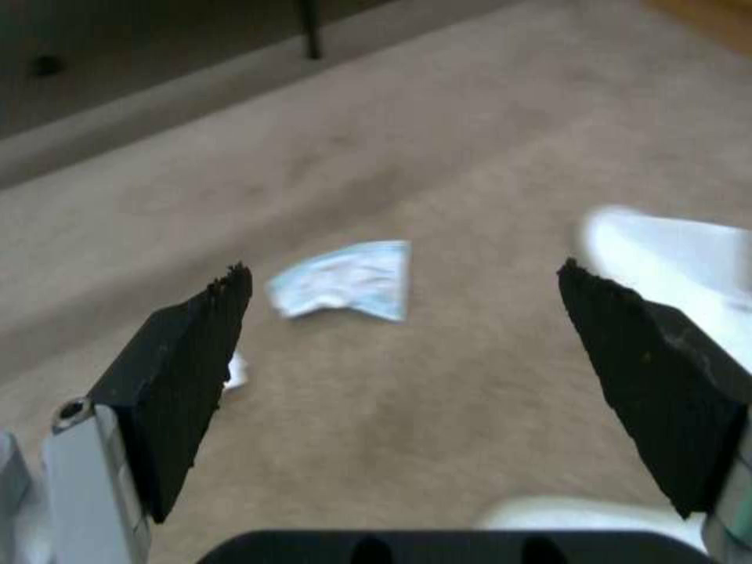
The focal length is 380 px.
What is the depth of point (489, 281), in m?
0.436
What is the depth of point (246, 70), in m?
0.748
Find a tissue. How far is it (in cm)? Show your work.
Position in the image: (345, 278)
Endpoints: (273, 276), (409, 281)
Apparent span = √((409 − 273)² + (281 − 276)²) = 136 px
True span ≈ 16.0 cm
Distance = focal length × true span ÷ apparent span = 380 × 16.0 ÷ 136 = 44.7 cm
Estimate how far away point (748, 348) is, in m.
0.336
